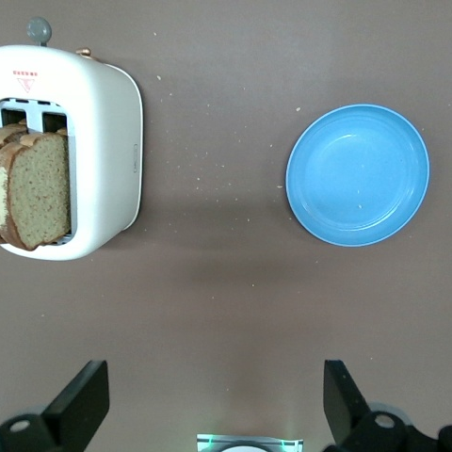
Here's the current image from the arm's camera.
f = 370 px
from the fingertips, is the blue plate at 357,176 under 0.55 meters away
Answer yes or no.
yes
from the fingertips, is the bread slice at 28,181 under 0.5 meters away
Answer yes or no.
yes
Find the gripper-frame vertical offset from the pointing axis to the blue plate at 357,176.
0.107 meters up
